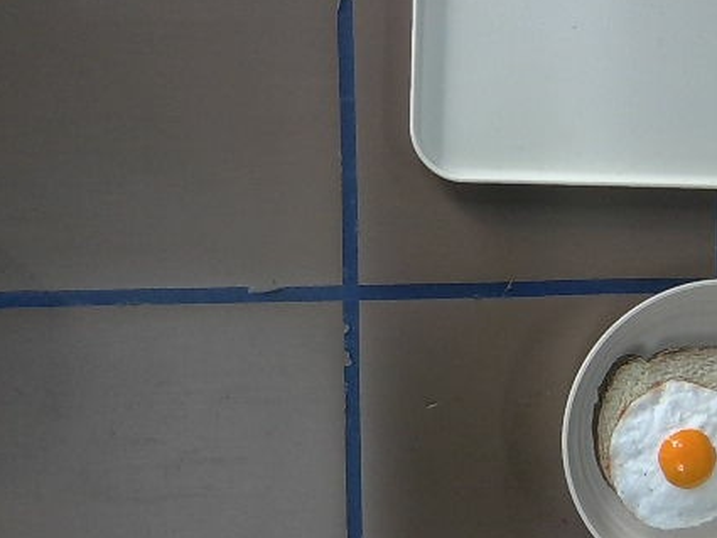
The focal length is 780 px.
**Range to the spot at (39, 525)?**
Around 0.506 meters.

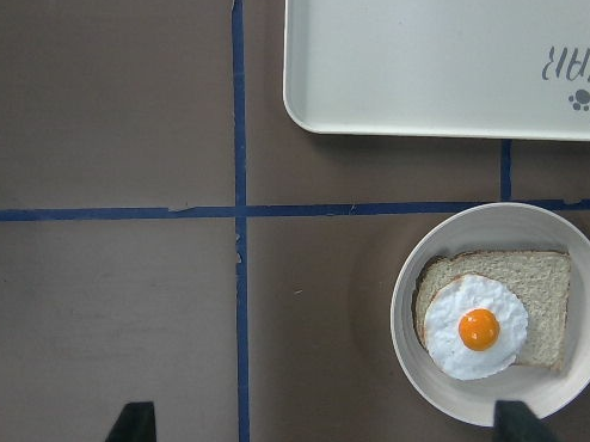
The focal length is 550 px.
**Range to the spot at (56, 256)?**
Around 0.488 meters.

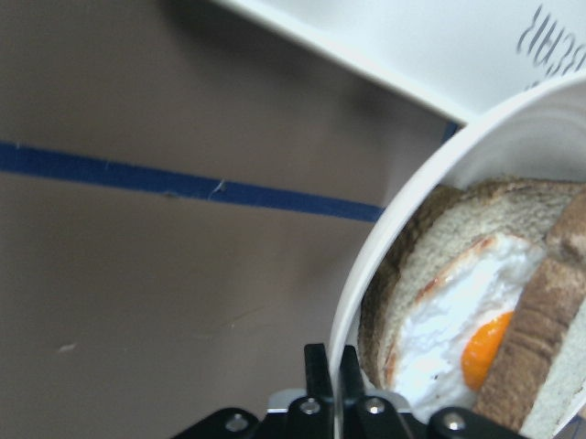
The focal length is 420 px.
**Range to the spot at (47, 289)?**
Around 0.167 meters.

